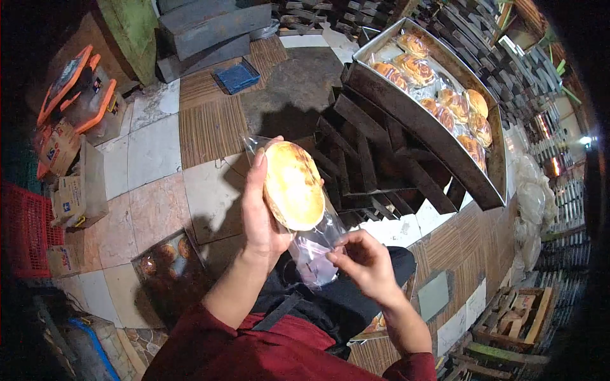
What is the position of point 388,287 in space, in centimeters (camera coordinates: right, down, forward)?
(12.2, 13.5, 22.8)

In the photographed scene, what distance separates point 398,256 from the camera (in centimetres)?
50.7

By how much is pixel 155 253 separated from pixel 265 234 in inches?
34.30

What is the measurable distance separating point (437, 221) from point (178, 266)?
59.12 inches

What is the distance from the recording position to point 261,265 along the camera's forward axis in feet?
0.732

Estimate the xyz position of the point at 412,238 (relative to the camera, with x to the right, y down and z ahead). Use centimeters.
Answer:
(65.0, 27.7, 97.6)

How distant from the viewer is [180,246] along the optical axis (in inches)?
29.75

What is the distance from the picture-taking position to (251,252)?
0.689 ft

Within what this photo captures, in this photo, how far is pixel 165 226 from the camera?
786 mm

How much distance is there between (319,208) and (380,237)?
0.887 metres

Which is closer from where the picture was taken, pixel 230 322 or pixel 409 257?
pixel 230 322

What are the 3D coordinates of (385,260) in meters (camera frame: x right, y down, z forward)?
(0.116, 0.095, 0.238)

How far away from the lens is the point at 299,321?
357 mm

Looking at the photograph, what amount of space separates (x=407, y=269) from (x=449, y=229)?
34.67 inches

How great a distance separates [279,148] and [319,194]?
0.246ft

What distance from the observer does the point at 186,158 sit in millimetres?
878

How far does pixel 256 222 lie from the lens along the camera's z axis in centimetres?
19.5

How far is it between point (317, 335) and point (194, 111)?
118.5 centimetres

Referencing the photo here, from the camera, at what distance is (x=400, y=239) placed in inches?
38.19
